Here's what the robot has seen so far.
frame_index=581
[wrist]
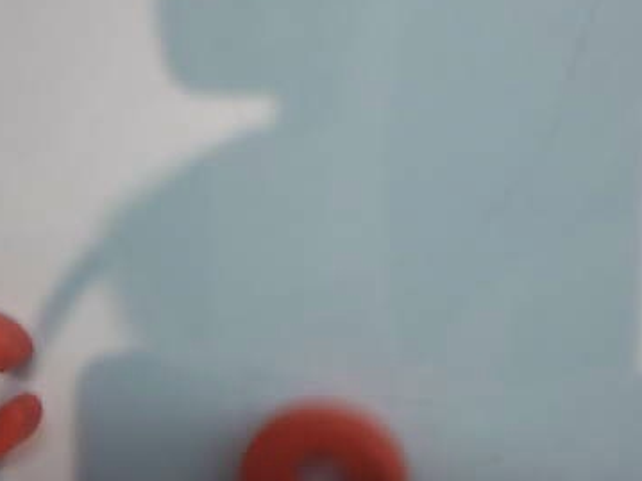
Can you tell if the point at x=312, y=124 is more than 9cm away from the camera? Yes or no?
Yes.
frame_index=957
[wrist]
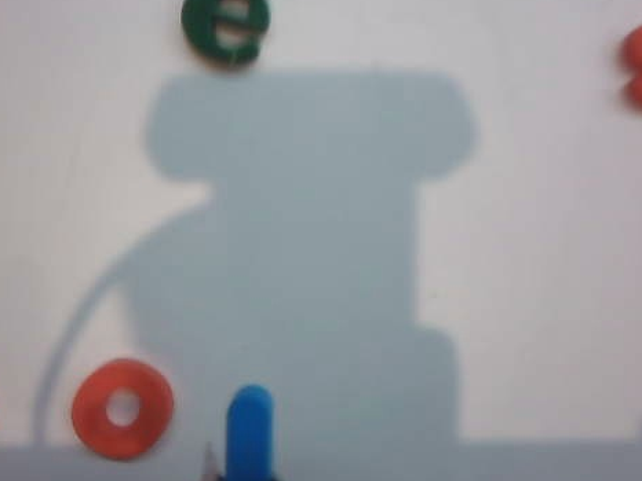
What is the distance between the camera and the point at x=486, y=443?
~16.6cm.
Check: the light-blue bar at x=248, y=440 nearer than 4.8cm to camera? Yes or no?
No.
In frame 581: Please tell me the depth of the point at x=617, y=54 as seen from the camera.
~11.0cm.
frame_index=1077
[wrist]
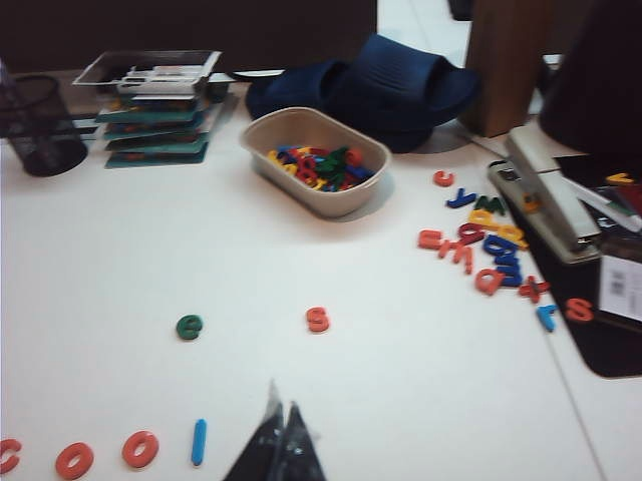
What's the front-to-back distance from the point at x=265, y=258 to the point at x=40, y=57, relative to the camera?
~24.5cm.
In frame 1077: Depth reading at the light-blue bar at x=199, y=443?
~33.3cm.
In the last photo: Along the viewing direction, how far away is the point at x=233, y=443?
~33.6cm.
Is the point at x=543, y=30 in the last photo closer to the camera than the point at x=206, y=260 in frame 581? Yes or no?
No.
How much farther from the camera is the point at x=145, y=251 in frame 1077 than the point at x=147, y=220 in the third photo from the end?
36.3cm.
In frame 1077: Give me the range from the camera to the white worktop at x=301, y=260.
~46.4cm.
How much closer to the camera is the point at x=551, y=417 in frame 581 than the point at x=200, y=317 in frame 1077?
30.2cm.
